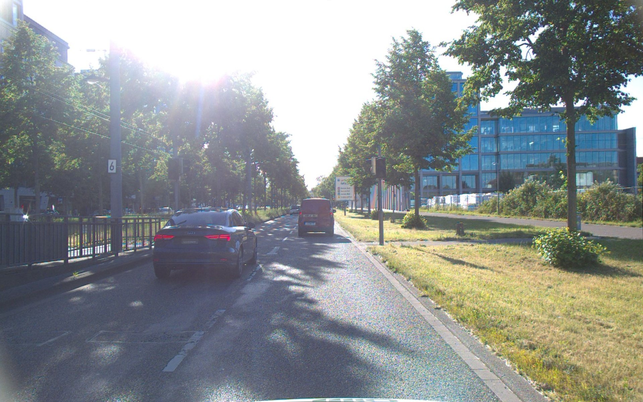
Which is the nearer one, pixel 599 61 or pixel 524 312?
pixel 524 312

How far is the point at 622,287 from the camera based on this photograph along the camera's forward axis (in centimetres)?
1012

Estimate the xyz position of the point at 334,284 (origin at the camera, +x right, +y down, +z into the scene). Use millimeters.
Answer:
(159, 1623, 10606)

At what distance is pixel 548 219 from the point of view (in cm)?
3784

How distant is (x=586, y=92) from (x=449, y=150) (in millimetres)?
18476

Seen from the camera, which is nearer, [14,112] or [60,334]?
[60,334]

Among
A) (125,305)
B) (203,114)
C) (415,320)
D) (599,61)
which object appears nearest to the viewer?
(415,320)

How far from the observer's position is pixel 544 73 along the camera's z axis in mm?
13073

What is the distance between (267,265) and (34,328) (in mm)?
7548

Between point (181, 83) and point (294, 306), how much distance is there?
13.9m

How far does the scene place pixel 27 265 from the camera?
9.47 m

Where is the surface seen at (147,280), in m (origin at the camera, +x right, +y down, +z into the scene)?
(-3.55, 1.56, 10.71)

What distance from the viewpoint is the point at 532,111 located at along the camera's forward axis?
1434 centimetres

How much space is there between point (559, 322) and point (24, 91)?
31.6m

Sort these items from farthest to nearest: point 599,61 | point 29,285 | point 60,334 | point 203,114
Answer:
point 203,114, point 599,61, point 29,285, point 60,334

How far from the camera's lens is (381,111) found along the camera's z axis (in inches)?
1346

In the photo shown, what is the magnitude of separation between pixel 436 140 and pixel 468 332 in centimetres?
2487

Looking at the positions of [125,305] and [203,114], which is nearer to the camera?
[125,305]

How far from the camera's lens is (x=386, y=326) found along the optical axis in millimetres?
6933

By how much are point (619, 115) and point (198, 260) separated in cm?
1169

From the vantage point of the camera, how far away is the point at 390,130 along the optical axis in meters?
31.2

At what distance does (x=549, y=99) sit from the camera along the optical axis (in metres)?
13.0

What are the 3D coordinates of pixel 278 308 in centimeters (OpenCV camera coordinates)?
(-74, 161, 821)
